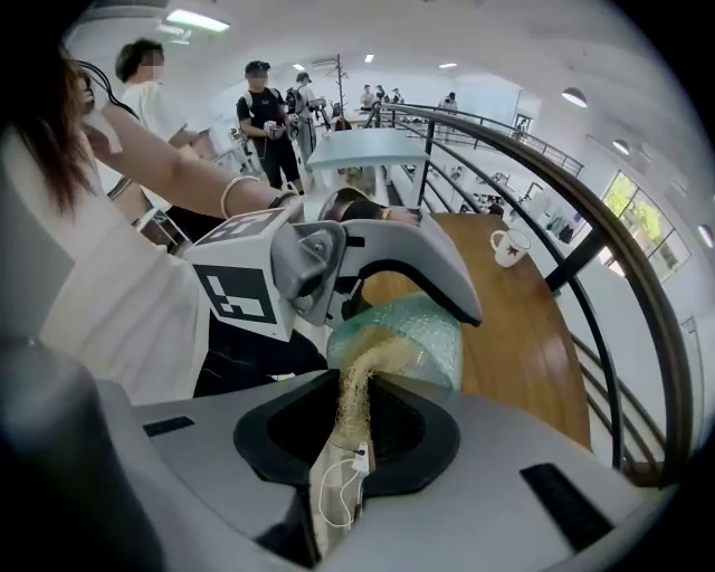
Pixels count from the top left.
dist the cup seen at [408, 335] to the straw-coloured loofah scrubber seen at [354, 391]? Around 3.8 cm
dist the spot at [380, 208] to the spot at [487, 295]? Around 41.6 cm
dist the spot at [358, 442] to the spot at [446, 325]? Around 8.5 cm
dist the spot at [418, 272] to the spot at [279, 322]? Around 10.0 cm
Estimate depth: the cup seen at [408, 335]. Around 8.3 cm
